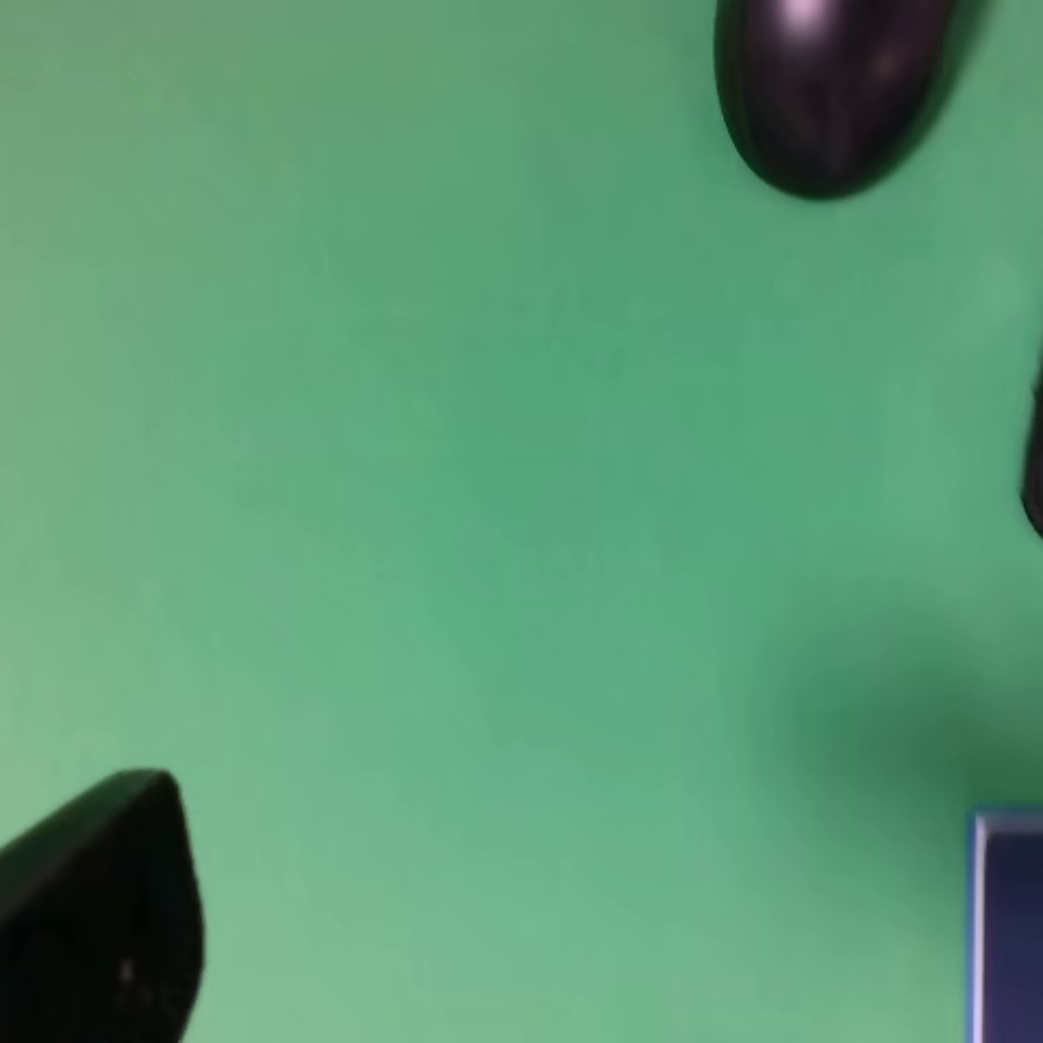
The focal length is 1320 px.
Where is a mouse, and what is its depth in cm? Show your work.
Position in the image: (826, 81)
Edge pixels: (720, 98), (931, 98)
Apparent size = 931 - 720 = 211 px
Real size ≈ 4.9 cm
Distance from the camera = focal length × real size / apparent size = 1320 × 4.9 / 211 = 30.7 cm
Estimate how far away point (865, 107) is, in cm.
30.2
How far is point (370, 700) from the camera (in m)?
0.328
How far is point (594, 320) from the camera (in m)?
0.325
